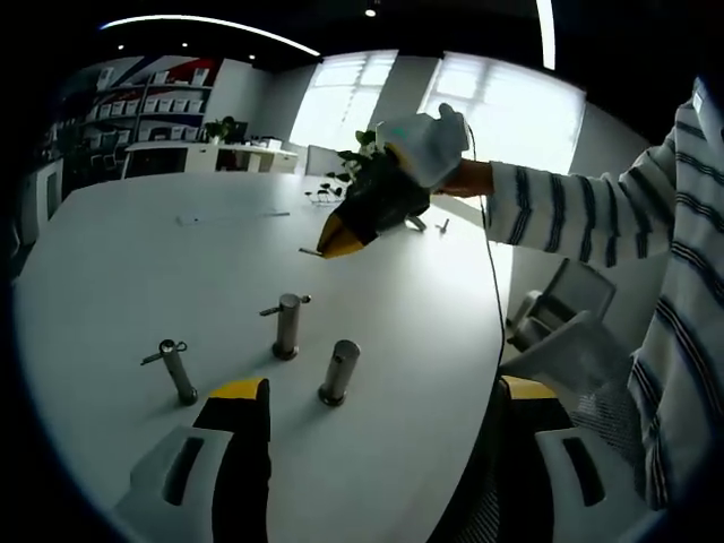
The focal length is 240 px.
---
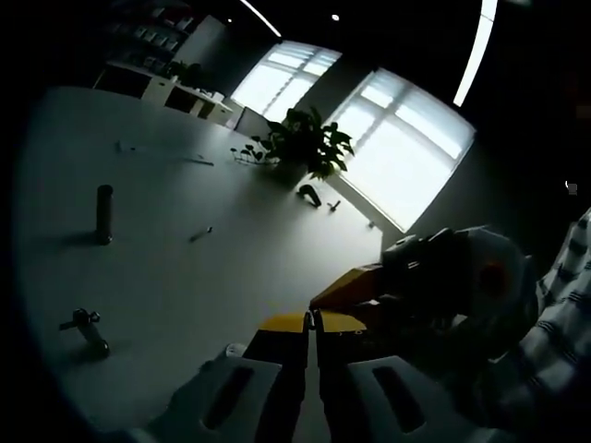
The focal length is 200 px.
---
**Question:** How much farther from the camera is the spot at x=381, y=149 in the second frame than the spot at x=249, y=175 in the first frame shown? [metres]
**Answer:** 1.41 metres

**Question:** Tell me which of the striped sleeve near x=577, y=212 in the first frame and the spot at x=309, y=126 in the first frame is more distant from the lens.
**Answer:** The spot at x=309, y=126 in the first frame

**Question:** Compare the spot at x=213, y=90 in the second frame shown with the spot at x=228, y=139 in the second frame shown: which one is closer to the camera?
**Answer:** The spot at x=228, y=139 in the second frame shown

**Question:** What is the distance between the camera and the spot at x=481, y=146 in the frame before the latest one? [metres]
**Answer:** Roughly 2.06 metres

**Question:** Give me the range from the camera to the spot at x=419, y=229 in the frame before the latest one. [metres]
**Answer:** Roughly 0.91 metres

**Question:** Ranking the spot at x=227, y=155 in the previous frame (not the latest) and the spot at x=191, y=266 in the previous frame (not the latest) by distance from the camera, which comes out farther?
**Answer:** The spot at x=227, y=155 in the previous frame (not the latest)

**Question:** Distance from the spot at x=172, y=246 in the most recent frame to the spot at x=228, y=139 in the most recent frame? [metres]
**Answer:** Roughly 0.80 metres

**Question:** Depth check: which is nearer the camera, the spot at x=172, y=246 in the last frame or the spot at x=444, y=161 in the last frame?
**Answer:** The spot at x=172, y=246 in the last frame

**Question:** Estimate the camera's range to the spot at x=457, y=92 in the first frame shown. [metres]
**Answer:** Roughly 2.00 metres

